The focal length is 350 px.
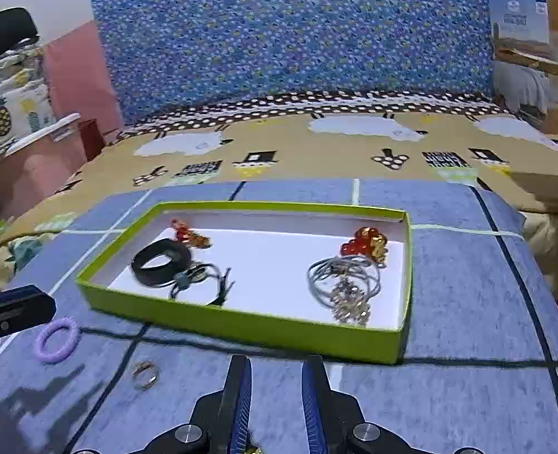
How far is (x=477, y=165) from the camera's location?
650 millimetres

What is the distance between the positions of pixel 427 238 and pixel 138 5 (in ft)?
5.057

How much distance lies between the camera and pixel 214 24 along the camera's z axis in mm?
1249

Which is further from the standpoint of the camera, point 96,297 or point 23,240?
point 23,240

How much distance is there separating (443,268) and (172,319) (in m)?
0.229

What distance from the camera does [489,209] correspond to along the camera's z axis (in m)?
0.350

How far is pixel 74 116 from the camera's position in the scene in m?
1.122

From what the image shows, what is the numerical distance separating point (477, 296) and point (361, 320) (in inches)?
3.98

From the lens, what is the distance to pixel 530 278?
24.7cm

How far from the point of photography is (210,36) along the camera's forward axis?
1.279 metres

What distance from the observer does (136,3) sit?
120.3cm

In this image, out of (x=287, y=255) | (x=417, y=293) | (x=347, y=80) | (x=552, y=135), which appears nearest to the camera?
(x=417, y=293)

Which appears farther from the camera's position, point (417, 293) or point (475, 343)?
point (417, 293)

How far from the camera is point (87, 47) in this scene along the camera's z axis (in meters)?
1.297

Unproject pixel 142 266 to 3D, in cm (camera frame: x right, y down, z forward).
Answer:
(-14.0, 3.8, 33.4)

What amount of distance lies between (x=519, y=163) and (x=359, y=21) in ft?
2.866

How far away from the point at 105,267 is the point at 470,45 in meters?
1.508

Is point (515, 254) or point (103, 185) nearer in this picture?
point (515, 254)

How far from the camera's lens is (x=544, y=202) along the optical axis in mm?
476

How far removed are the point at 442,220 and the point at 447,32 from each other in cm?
124.2

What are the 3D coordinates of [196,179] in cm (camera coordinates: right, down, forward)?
(-17.3, -10.2, 71.3)

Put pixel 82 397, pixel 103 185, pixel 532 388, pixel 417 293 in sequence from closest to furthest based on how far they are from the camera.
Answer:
pixel 532 388, pixel 82 397, pixel 417 293, pixel 103 185

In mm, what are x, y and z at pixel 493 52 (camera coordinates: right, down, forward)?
(892, -778, 1118)
